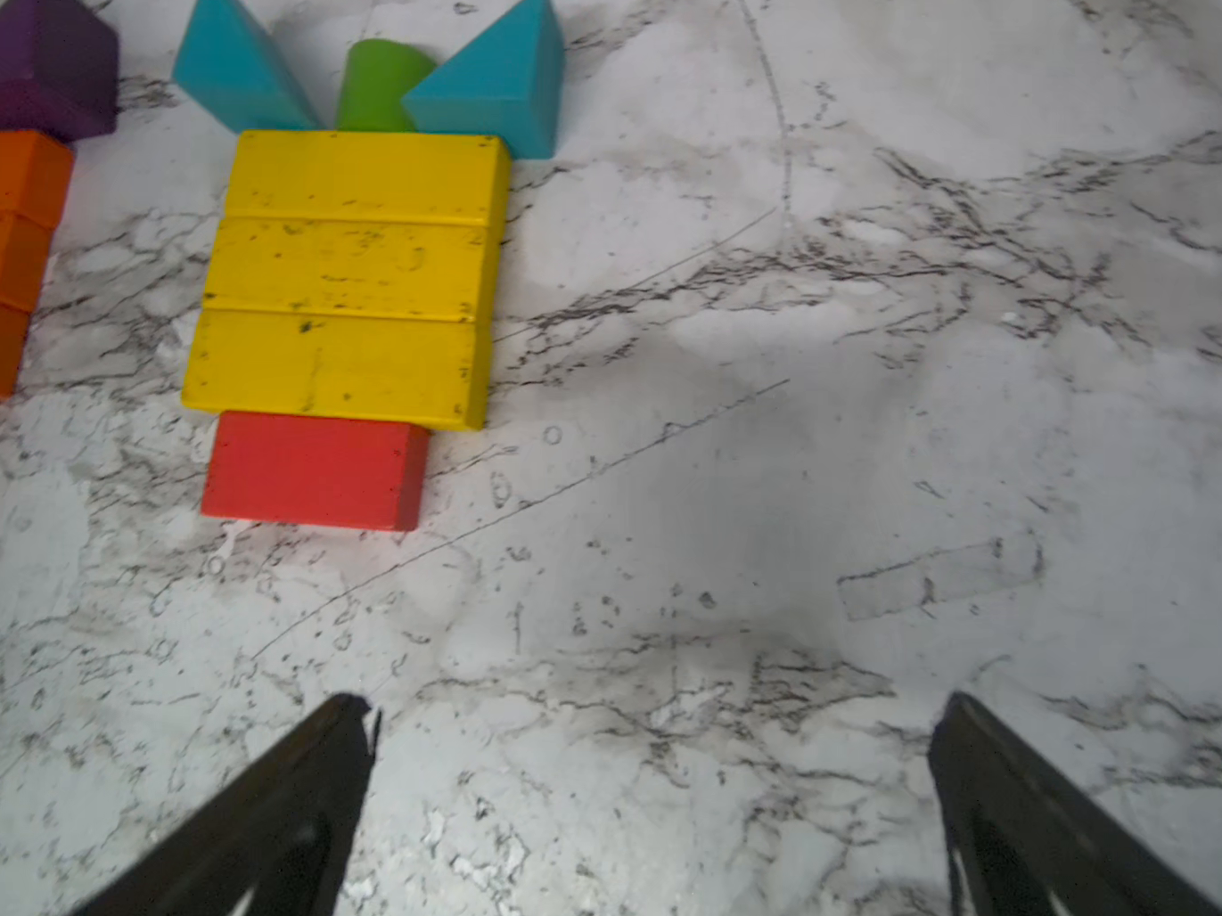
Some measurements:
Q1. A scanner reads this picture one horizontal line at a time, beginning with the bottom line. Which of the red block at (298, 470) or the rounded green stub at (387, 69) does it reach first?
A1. The red block

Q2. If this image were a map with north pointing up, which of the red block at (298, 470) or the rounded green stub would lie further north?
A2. The rounded green stub

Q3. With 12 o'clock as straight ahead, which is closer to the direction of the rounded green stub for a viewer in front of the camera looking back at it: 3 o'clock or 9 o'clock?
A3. 3 o'clock

